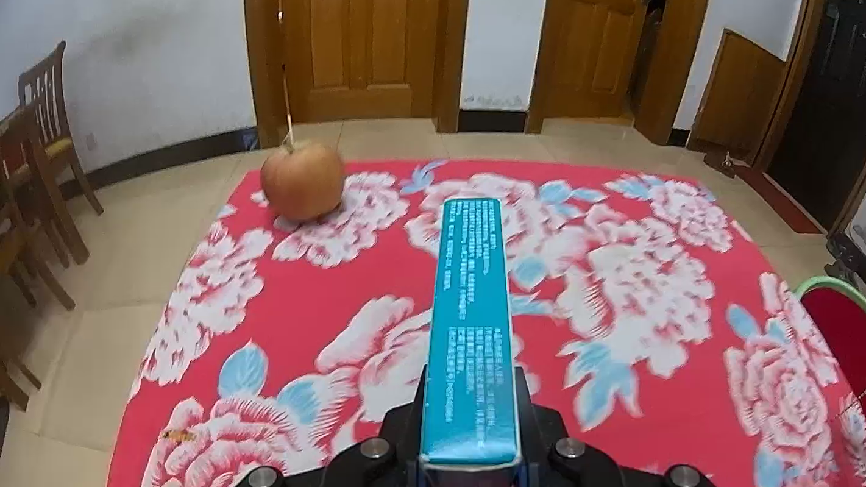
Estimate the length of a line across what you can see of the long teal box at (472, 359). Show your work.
Actual size ≈ 2.0 cm
Opposite edges: (427, 359), (512, 359)
Apparent size = 512 − 427 = 85 px
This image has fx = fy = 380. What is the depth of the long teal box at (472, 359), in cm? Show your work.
Depth = focal length × actual size / apparent size = 380 × 2.0 / 85 = 8.9 cm
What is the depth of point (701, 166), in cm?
193.8
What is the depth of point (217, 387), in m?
0.17
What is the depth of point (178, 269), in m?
0.96
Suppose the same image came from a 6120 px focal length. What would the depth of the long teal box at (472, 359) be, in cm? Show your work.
Depth = focal length × actual size / apparent size = 6120 × 2.0 / 85 = 144.0 cm
